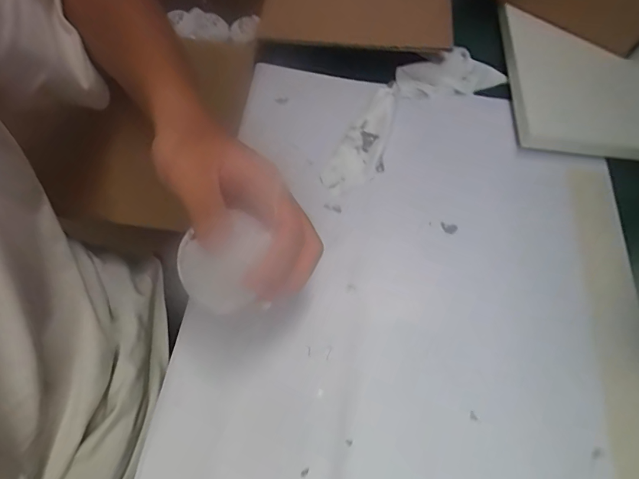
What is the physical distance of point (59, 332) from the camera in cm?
32.7

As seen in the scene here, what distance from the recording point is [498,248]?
362 mm

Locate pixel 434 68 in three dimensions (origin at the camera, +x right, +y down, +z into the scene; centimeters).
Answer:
(11.5, -17.2, 38.8)

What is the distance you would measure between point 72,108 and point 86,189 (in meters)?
0.077

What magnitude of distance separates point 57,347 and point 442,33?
1.618 ft

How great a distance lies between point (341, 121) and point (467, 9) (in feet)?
0.760

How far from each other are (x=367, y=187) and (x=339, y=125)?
6.5cm

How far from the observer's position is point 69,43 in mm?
304

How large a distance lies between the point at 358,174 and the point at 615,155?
22.7 cm

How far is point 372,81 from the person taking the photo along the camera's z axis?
1.238 ft

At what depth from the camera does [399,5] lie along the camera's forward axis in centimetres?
46.2

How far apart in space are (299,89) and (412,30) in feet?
0.649

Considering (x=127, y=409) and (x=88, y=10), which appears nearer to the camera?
(x=88, y=10)

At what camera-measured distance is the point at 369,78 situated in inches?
14.99

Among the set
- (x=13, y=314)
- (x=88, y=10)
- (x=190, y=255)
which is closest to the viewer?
(x=190, y=255)

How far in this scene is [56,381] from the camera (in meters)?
0.318

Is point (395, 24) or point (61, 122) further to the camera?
point (395, 24)

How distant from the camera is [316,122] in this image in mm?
360

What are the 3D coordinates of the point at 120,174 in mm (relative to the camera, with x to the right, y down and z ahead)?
(-195, -63, 378)

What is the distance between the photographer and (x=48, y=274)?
32.5 cm

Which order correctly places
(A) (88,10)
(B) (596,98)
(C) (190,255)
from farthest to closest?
(B) (596,98)
(A) (88,10)
(C) (190,255)

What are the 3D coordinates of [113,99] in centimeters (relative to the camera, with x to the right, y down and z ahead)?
(-18.7, -12.6, 35.0)
